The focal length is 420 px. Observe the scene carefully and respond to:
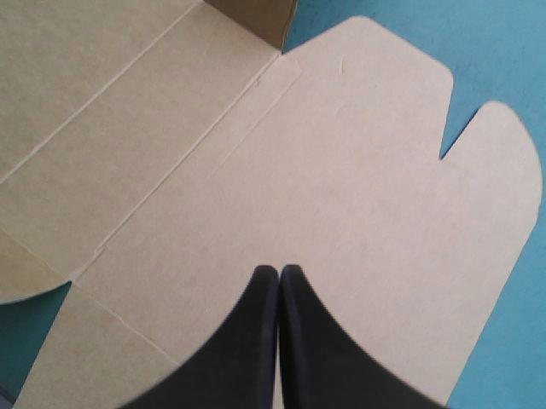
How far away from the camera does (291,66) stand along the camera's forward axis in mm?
417

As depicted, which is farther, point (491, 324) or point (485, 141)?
point (485, 141)

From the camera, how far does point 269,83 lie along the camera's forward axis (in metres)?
0.408

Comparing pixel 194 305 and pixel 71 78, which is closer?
pixel 194 305

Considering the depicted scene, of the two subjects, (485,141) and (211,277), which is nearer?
(211,277)

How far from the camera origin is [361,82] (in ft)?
1.378

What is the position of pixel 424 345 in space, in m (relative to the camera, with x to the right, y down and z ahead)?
(0.122, 0.129, 0.341)

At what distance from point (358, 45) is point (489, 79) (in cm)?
13.9

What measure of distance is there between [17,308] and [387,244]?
0.974 feet

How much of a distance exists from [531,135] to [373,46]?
17.9 centimetres

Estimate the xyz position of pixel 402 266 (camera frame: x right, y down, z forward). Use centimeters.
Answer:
(11.1, 7.0, 36.1)

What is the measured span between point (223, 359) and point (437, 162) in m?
0.369

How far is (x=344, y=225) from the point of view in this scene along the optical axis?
36.8cm

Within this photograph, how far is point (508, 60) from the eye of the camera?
0.448 metres

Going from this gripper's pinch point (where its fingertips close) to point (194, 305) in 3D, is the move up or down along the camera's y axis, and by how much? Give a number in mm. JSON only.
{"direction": "down", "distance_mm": 63}

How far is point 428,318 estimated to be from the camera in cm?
34.9

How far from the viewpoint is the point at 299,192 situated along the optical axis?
0.374 meters

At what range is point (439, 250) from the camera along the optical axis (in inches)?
14.59

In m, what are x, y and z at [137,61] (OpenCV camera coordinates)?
(-0.126, -0.116, 0.399)

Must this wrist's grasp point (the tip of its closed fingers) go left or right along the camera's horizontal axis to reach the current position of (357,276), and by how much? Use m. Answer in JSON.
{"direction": "right", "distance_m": 0.070}

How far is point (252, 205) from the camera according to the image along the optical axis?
365 millimetres

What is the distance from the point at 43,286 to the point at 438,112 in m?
0.380

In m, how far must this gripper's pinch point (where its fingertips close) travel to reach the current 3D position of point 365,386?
0.059

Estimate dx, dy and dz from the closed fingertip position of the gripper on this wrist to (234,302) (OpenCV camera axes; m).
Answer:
(-0.031, 0.061, 0.213)

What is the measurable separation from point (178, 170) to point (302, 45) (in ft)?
0.592
